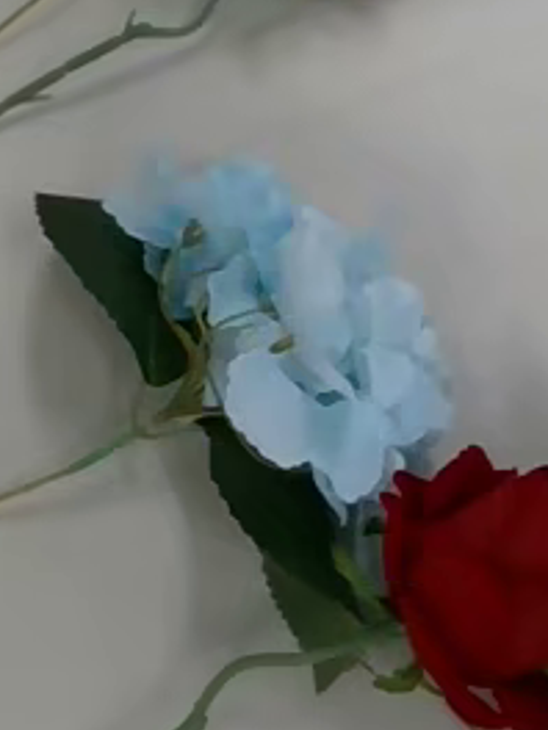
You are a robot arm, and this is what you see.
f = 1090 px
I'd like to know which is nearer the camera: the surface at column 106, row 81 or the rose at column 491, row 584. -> the rose at column 491, row 584
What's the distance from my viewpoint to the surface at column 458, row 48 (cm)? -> 48.5 cm
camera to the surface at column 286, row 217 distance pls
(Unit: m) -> 0.397 m
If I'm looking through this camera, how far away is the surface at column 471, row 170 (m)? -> 0.461 m
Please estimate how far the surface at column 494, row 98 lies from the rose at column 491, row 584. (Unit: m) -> 0.236 m
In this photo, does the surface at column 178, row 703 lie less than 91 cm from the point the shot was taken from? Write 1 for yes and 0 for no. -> 1
